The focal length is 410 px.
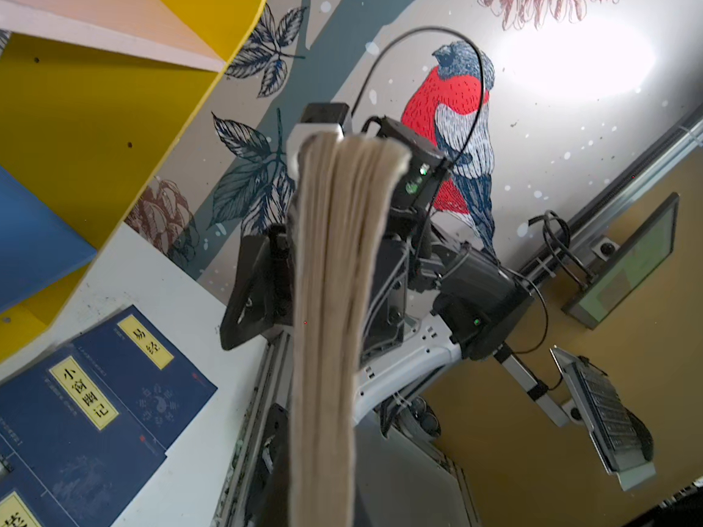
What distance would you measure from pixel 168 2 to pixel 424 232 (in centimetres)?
32.8

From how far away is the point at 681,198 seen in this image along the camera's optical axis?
894mm

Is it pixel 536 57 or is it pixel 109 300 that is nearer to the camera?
pixel 109 300

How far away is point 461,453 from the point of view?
3.766 feet

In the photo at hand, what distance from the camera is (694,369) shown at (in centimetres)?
104.3

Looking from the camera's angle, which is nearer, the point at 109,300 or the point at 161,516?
the point at 161,516

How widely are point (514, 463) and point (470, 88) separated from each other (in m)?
0.90

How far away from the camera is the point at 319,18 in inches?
26.82

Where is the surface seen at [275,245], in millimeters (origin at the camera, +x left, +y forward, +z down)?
(57, 300, -13)

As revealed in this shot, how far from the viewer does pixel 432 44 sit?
698 millimetres

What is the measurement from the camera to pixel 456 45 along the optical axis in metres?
0.70

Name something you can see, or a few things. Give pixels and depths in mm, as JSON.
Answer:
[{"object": "wallpaper", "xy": [569, 58], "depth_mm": 716}]

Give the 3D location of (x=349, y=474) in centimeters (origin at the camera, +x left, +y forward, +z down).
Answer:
(0.1, 7.0, 3.2)

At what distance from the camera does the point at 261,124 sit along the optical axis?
75.3 centimetres

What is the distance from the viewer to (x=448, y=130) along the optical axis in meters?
0.76

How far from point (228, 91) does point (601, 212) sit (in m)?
0.73

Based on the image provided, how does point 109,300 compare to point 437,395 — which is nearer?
point 109,300

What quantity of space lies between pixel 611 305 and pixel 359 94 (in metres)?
0.66
